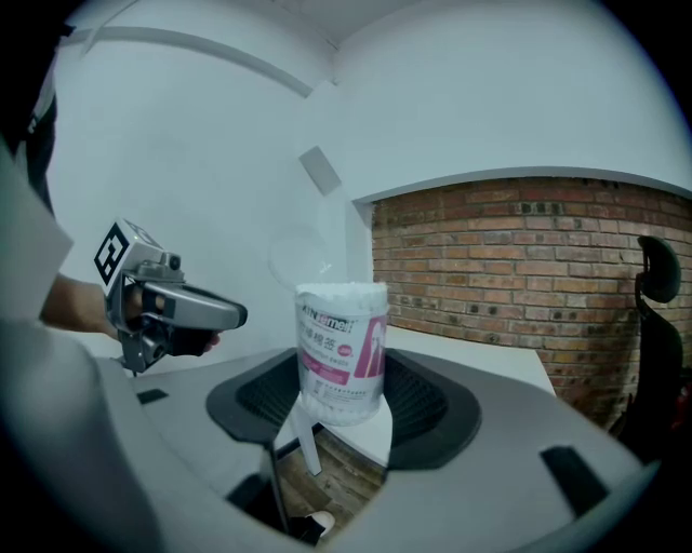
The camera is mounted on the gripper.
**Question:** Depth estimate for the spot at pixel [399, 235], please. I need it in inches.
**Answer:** ~30.9 inches

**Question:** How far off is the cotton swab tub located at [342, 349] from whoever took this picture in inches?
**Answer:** ~2.6 inches

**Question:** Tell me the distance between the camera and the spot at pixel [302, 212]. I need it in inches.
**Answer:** ~29.6 inches

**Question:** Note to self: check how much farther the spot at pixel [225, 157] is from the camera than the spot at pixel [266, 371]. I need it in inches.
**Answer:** ~16.1 inches

